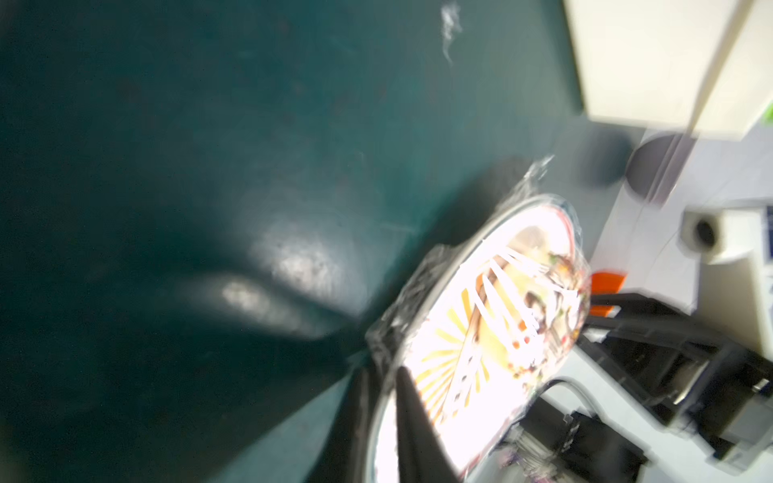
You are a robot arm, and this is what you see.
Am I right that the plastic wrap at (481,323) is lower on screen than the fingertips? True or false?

False.

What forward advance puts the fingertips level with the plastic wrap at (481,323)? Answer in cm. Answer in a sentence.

The axial distance from the jaws to the plastic wrap at (481,323) is 3.3 cm.

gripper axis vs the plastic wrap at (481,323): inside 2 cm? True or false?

false

